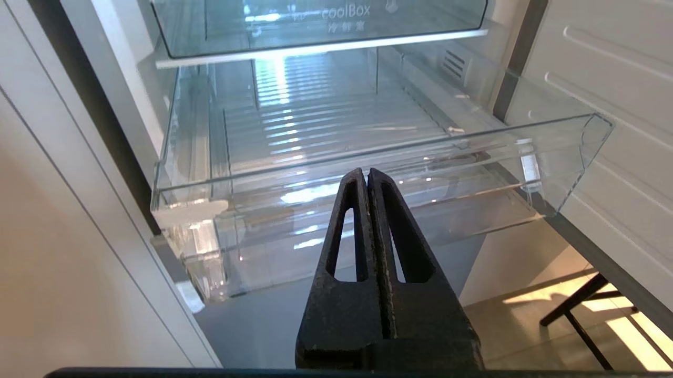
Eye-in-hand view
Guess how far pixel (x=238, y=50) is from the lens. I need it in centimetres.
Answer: 41.5 cm
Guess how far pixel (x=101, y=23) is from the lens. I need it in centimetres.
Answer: 34.2 cm
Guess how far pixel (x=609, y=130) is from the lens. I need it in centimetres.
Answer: 35.4 cm
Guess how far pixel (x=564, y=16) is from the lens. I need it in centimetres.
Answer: 37.6 cm
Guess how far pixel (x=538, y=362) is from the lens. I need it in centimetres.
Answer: 109.8 cm
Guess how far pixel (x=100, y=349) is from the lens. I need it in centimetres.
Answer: 71.5 cm
